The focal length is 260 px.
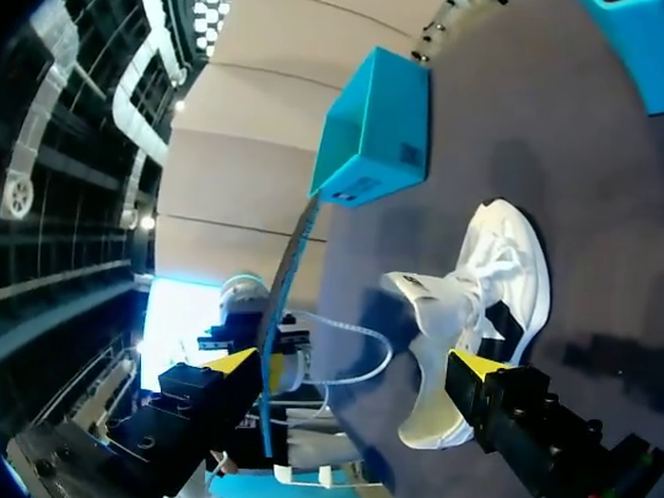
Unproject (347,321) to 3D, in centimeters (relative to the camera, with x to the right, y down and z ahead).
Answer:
(4.3, 20.2, 69.6)

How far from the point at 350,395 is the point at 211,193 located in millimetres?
1690

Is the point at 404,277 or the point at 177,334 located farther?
the point at 177,334

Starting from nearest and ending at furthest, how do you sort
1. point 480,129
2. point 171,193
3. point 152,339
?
point 480,129
point 152,339
point 171,193

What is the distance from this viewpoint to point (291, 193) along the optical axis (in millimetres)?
1905

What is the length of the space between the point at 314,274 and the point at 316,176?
142.7cm

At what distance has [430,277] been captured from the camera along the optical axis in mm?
212

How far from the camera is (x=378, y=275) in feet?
1.889

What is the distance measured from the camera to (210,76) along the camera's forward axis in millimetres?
1654

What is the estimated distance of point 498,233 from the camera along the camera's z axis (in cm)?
22.1

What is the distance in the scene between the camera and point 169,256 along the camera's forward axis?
1.784 meters

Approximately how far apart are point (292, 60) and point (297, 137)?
844mm

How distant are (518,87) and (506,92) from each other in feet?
0.082

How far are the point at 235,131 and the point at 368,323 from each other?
1.663 meters

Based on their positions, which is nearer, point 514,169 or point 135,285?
point 514,169

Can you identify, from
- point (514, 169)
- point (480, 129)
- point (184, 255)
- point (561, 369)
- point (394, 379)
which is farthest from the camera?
point (184, 255)

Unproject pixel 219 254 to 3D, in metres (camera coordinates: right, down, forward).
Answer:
(-0.884, 0.036, 1.886)

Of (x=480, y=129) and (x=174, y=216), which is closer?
(x=480, y=129)

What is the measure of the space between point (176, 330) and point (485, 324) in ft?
6.415

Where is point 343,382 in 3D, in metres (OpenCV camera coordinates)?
(0.025, 0.365, 0.643)

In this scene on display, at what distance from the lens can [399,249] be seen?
19.97 inches

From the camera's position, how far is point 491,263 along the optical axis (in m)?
0.204

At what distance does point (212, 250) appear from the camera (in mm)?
1868
